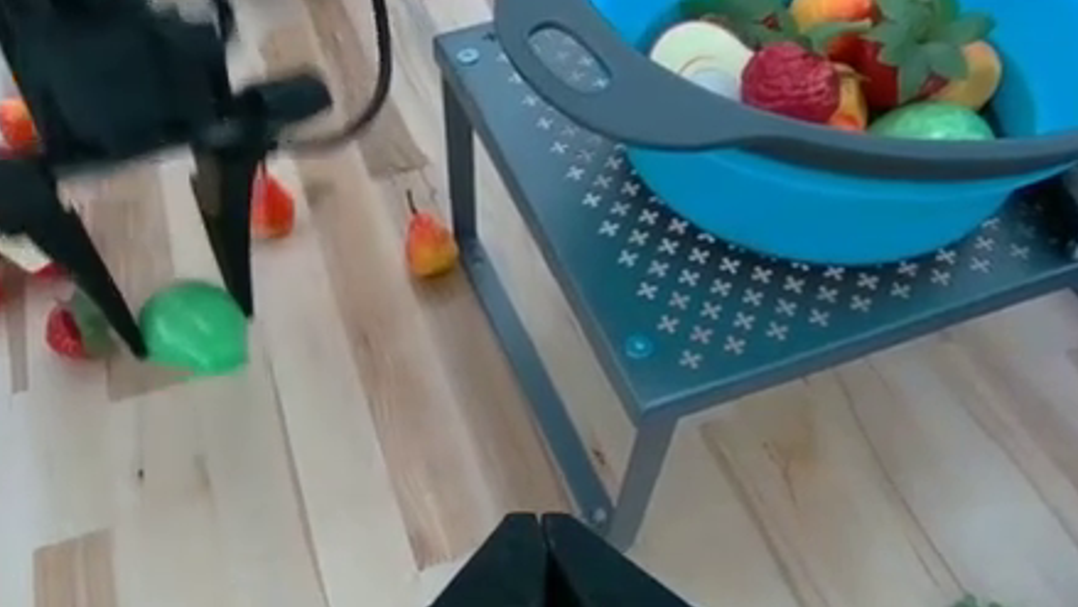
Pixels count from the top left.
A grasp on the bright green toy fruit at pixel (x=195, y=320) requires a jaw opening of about 45 millimetres.
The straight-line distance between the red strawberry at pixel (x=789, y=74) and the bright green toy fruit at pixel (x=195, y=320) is 242 millimetres.
